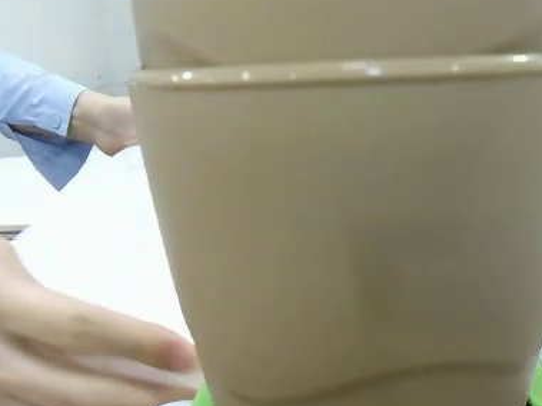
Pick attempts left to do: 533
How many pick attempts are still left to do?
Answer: There are 533 pick attempts left to do.
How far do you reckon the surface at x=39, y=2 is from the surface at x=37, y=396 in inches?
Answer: 105.7 inches
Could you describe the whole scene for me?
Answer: A large beige, tapered container with a raised band near its top fills most of the view, very close to the camera. To the left, a blurry hand reaches in over a white surface, and another hand with a light blue sleeve is visible further back. Small bits of bright green show at the bottom edge.
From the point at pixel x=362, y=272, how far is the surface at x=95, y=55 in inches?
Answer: 134.6 inches
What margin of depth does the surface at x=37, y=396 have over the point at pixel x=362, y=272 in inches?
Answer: 4.0 inches
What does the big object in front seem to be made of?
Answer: Smooth plastic, it seems
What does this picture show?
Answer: It shows a close-up of a beige, cup-like container, with people's hands near a white surface on the left.
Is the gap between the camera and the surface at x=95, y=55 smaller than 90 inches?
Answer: Nope
